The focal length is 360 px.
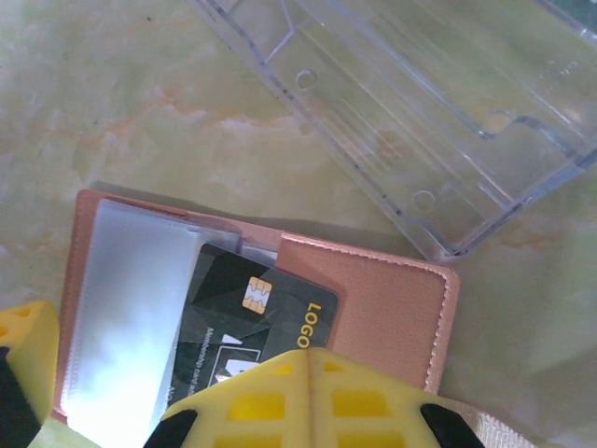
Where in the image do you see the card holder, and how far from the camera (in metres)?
(373,309), 0.121 metres

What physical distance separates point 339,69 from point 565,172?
0.080 m

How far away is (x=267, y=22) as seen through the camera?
0.143 m

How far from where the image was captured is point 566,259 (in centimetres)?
10.4

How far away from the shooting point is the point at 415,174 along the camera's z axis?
4.74 inches

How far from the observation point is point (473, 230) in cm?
11.3

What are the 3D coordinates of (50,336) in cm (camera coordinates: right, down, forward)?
(-9.1, 4.1, 13.0)

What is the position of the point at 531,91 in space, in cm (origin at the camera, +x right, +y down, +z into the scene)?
(7.1, -4.1, 11.0)

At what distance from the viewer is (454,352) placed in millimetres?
113

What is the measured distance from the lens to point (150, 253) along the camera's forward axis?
5.69 inches

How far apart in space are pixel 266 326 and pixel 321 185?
0.174ft

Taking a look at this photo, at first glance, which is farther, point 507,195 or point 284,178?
point 284,178

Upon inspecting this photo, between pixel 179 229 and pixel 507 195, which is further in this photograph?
pixel 179 229

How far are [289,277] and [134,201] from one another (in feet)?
0.268

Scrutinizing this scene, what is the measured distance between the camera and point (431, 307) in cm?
11.6

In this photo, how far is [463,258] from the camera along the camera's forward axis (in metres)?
0.114

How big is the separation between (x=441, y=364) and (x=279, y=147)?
0.093 m

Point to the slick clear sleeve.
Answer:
[131, 299]
